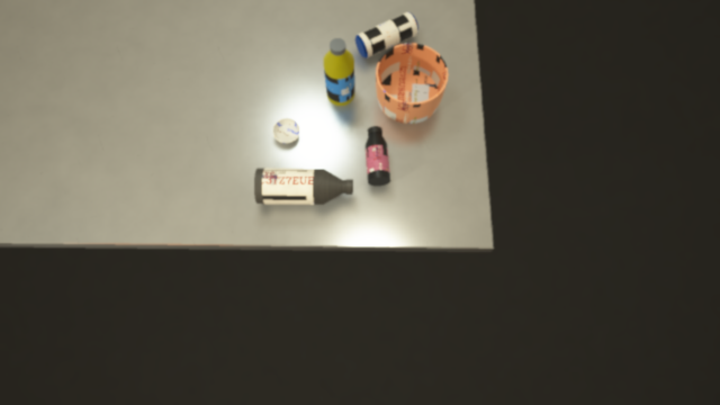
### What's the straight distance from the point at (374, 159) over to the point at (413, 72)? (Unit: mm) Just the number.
244

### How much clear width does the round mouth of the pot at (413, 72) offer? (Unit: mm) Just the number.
136

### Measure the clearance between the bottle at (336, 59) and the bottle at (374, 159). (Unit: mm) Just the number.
85

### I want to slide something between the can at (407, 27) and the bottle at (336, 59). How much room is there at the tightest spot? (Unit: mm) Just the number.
65

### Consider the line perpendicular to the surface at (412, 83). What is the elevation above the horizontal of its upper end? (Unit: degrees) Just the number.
90

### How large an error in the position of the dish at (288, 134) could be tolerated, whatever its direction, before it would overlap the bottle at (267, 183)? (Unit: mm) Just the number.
70

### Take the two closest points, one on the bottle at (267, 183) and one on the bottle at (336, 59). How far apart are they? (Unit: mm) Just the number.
167

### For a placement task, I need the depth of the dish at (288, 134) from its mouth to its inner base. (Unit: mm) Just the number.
14

